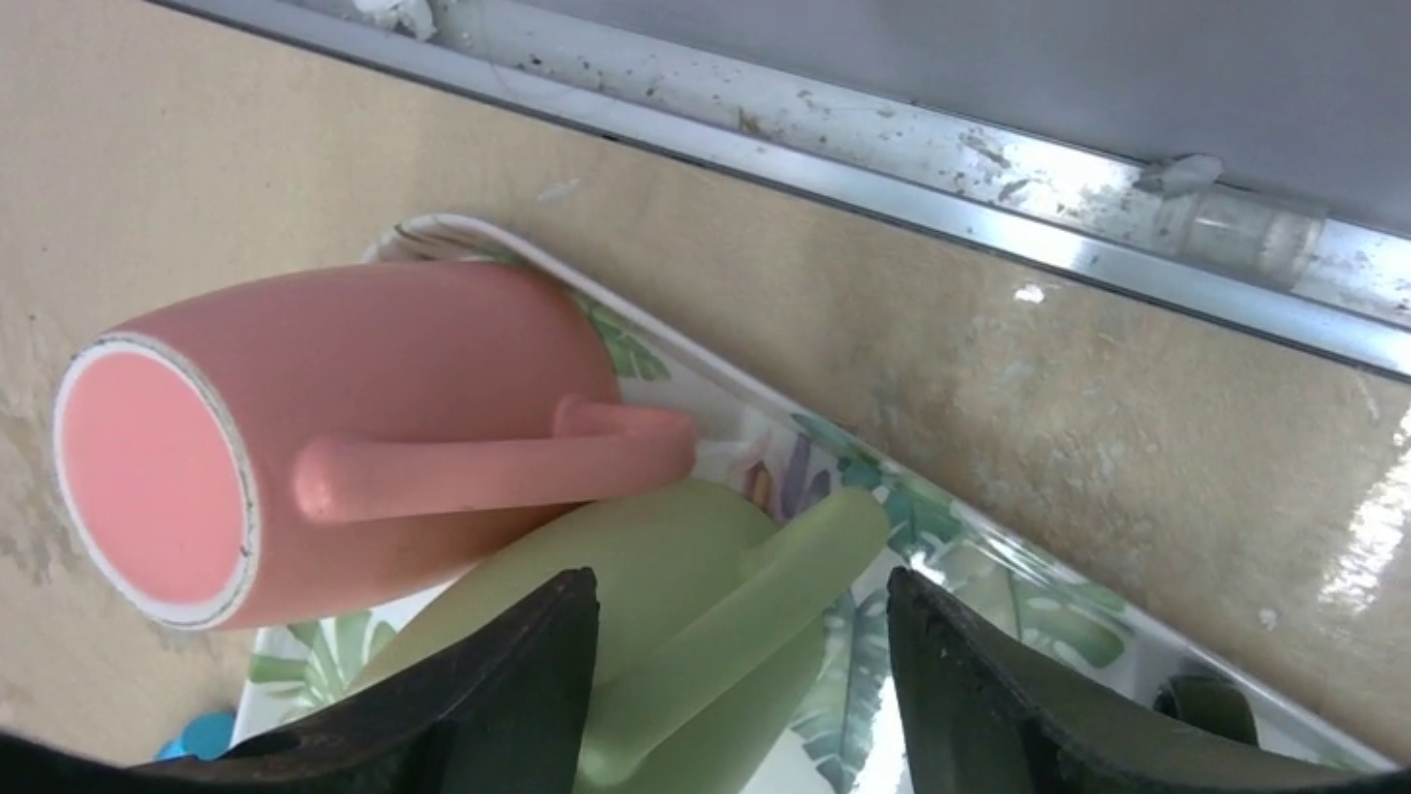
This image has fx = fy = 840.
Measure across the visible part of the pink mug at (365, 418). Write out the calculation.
True size ≈ 6.9 cm
Endpoints: (325, 270), (413, 589)
Size in the image = sqrt((413 - 325)^2 + (589 - 270)^2) = 331 px
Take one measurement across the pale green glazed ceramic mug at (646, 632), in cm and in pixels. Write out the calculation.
True size ≈ 6.6 cm
Endpoints: (554, 522), (757, 763)
Size in the image = sqrt((757 - 554)^2 + (763 - 522)^2) = 315 px
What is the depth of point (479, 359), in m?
0.18
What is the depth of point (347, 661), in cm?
29.9
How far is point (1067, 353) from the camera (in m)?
0.19
